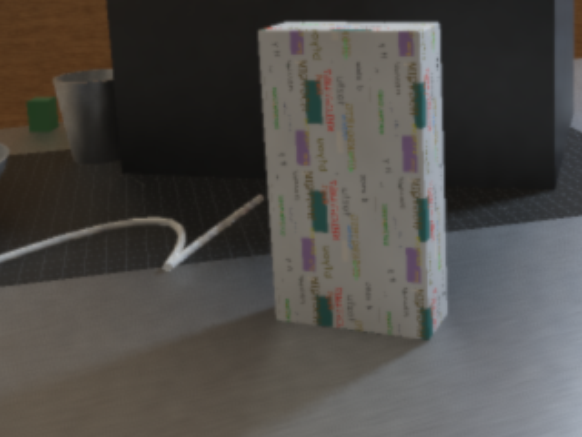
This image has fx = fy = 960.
1. The block at (42, 113) further away than the box at (355, 175)?
Yep
2. how far away is the cup at (90, 115) from the box at (355, 175)
(Unit: cm) Leave out the unit.
47.4
3. Find the depth of the cup at (90, 115). (Unit: cm) Leave out the unit.
93.4
4. Determine whether the surface at (470, 266) is located at a distance greater than 100cm from the camera.
Nope
5. Which is at a greater distance from the camera, the surface at (426, 259) or the surface at (280, 4)?
surface at (280, 4)
6. Who is nearer to the camera, the surface at (295, 281) or the surface at (177, 88)?
surface at (295, 281)
7. Quick one: depth of the surface at (446, 33) (cm)? Leave out the unit.
77.1
